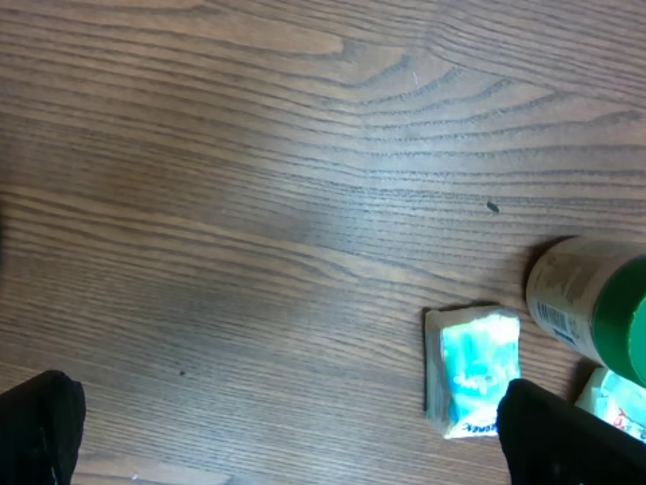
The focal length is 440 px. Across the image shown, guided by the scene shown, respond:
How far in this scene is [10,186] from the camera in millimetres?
244

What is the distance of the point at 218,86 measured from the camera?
0.249m

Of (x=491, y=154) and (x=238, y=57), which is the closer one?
(x=238, y=57)

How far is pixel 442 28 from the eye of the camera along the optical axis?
259mm

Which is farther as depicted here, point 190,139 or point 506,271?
point 506,271

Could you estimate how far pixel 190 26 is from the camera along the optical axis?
243mm

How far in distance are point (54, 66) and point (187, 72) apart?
0.076 meters

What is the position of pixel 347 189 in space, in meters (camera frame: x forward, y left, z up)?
(0.266, -0.014, 0.032)

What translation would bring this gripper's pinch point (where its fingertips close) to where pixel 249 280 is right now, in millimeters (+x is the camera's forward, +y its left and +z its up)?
(172, 37, 10)

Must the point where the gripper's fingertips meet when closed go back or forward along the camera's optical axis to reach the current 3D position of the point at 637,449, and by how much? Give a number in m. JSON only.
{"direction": "back", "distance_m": 0.026}

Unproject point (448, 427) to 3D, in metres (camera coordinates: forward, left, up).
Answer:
(0.263, -0.074, -0.109)

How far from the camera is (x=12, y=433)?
0.231ft

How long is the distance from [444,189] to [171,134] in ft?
0.546

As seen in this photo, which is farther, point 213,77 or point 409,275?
point 409,275

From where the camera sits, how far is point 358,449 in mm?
291

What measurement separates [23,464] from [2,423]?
0.042 ft

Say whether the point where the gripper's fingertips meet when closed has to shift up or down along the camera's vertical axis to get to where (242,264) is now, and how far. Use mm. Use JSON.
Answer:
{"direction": "up", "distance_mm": 20}

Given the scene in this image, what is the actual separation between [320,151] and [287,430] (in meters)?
0.179

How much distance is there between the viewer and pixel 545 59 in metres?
0.268

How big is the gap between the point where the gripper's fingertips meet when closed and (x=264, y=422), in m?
0.206

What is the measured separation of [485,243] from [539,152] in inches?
2.47

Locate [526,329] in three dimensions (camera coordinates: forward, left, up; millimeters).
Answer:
(290, -130, -56)

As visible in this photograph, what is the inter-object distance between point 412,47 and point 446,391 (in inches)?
7.91

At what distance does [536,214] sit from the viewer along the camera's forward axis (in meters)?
0.280

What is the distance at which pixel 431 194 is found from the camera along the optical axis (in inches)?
10.69
